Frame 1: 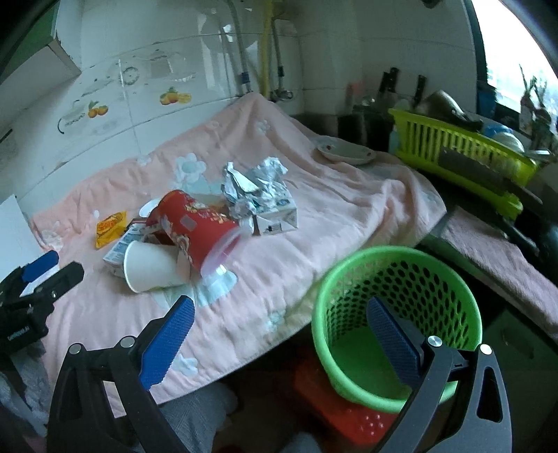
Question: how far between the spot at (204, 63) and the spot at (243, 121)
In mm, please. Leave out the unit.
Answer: 246

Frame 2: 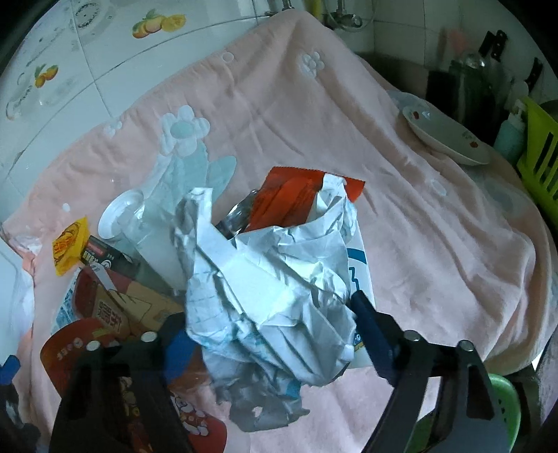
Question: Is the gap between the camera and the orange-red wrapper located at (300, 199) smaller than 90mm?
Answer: No.

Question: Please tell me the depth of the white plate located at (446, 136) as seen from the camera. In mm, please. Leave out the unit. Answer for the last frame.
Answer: 266

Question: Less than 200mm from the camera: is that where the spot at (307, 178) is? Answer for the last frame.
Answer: Yes.

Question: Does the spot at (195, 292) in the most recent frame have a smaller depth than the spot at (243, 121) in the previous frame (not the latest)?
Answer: Yes.

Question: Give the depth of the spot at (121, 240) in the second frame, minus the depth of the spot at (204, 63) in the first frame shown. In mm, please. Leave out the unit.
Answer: -233

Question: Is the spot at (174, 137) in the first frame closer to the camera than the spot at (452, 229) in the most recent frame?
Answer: No.

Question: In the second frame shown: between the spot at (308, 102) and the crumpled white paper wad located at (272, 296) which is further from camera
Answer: spot at (308, 102)

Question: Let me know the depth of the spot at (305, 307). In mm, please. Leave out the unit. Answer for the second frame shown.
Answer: 91

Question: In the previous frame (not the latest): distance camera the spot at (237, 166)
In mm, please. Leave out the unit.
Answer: 582

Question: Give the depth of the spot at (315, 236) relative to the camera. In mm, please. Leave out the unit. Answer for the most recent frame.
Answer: 104

